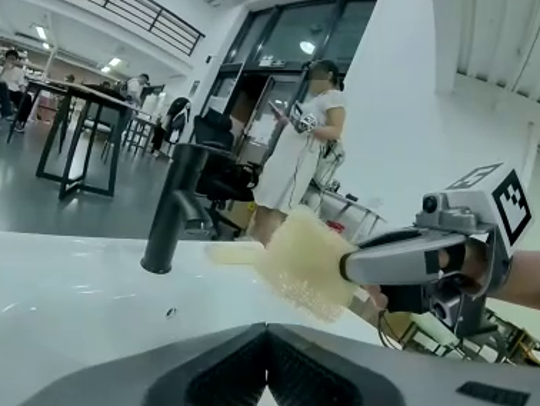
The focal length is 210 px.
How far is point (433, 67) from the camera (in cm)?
183.6
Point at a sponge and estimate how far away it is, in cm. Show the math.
Pixel: (299, 262)
Opposite edges: (287, 299), (338, 234)
Apparent size = √((338 - 287)² + (299 - 234)²) = 83 px
Real size ≈ 6.9 cm
Depth = focal length × real size / apparent size = 210 × 6.9 / 83 = 17.5 cm
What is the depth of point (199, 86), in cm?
444.9
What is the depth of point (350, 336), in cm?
34.5
